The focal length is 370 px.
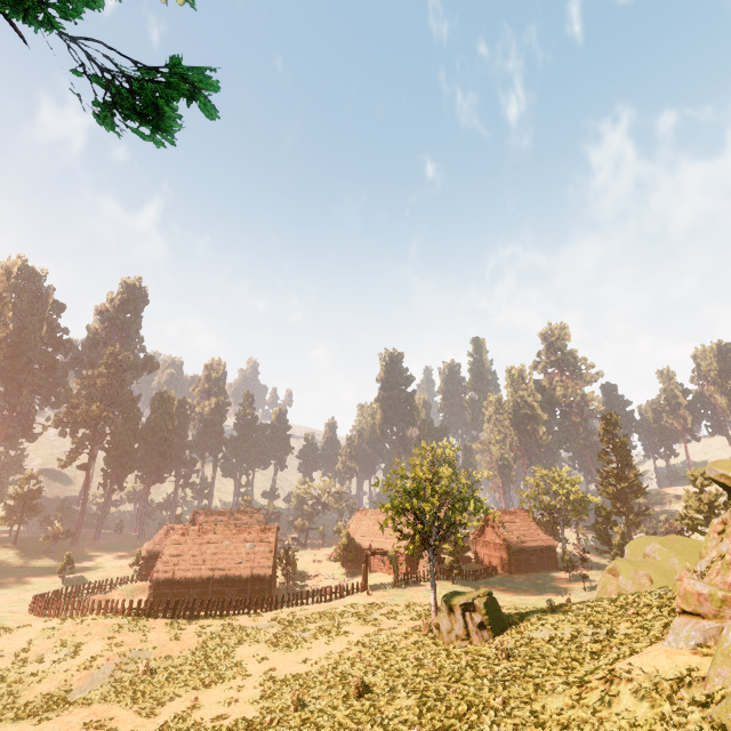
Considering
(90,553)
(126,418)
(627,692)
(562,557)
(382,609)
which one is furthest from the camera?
(126,418)

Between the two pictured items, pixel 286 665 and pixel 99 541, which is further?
pixel 99 541

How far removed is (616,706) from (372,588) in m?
33.5

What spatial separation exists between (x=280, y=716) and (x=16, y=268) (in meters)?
97.0

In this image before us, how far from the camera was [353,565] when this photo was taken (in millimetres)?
54500

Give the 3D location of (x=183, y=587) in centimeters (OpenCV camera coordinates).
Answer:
(-1938, 2363, 3888)

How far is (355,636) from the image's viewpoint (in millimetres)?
24969

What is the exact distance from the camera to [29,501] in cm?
6003

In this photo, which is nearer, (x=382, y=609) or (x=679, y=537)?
(x=679, y=537)

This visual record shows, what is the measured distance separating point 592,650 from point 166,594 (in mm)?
40229

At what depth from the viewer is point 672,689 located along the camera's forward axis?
8539 millimetres

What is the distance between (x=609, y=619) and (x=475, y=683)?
8468 millimetres

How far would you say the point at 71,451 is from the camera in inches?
2537

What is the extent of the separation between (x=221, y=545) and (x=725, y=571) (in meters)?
44.2

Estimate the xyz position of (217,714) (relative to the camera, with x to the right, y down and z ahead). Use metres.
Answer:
(-6.76, 15.95, 16.70)

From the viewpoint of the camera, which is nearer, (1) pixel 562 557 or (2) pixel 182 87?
(2) pixel 182 87

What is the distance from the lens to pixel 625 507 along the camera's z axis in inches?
2249

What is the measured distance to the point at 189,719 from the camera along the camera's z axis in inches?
649

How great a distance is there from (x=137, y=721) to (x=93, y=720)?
204 centimetres

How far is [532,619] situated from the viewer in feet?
68.0

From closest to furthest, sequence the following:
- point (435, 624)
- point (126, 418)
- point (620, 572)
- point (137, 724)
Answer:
1. point (137, 724)
2. point (435, 624)
3. point (620, 572)
4. point (126, 418)

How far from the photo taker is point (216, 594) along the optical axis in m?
39.2

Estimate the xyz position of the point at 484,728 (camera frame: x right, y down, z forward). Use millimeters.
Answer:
(3567, 10837, 10922)
